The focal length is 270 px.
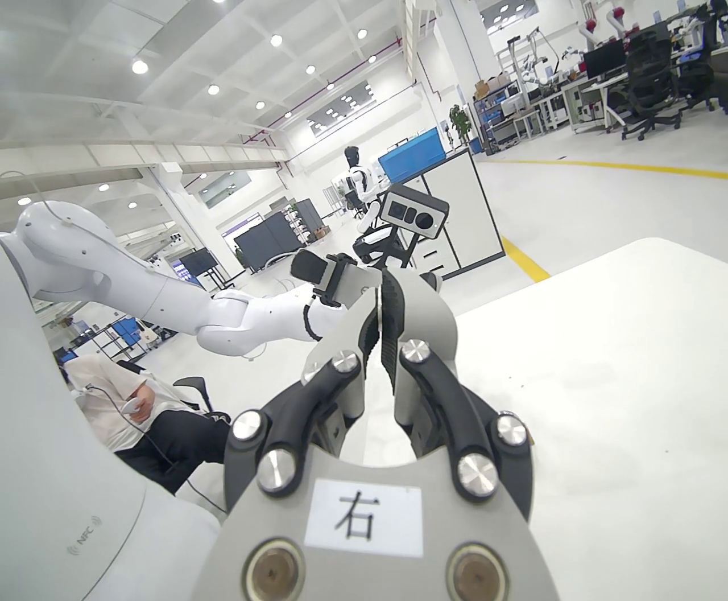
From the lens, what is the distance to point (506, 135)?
587.8cm

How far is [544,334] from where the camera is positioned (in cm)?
42.0

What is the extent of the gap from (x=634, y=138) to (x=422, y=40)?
16.609 ft

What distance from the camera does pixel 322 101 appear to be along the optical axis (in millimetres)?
6310

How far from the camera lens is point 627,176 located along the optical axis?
240.3 cm

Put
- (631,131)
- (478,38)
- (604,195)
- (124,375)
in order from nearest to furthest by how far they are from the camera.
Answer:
(124,375) < (604,195) < (631,131) < (478,38)

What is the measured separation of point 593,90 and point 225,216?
707.2 cm

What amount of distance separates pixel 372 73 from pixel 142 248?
6508mm

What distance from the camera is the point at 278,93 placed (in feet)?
19.302

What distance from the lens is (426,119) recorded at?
639.1 cm

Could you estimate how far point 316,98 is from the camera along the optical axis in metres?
6.289

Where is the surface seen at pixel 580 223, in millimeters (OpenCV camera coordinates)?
(1732, -444, 2172)

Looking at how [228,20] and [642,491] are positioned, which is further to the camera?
[228,20]

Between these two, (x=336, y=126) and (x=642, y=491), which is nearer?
(x=642, y=491)

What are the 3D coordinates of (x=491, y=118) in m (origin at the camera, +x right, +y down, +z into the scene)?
(2.647, -3.435, 5.770)

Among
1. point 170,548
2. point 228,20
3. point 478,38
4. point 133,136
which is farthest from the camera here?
point 478,38

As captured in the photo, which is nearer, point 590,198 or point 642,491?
point 642,491

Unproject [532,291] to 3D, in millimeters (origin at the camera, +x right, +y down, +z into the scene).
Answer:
(322, 26, 526)

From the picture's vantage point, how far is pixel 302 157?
6.372 m

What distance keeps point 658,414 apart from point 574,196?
3094 millimetres

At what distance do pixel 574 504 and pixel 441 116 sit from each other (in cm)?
751.2

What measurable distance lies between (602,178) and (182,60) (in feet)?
18.675

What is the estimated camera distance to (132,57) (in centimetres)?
321.5
